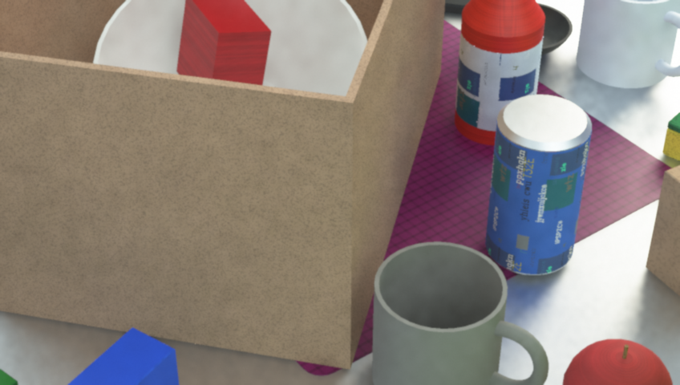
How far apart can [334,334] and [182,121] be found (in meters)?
0.185

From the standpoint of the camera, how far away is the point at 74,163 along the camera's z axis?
81.5cm

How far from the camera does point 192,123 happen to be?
2.536 feet

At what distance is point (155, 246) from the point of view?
0.844m

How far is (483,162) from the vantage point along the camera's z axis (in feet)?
3.470

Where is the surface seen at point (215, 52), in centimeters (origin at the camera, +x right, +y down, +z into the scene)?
(-8.8, -9.8, 90.2)

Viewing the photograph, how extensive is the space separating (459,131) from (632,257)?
0.199 m

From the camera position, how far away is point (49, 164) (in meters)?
0.820

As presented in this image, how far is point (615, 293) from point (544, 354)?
6.10 inches

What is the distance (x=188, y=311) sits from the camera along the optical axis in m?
0.875

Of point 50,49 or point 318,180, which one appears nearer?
point 318,180

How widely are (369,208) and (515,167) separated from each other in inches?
4.40

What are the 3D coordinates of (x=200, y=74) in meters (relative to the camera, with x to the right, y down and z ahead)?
(-0.101, -0.086, 0.930)

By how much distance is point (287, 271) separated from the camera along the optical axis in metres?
0.831

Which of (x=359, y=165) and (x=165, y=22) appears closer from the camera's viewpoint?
(x=359, y=165)

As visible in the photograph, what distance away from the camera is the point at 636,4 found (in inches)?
43.02

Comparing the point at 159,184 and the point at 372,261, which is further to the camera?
the point at 372,261
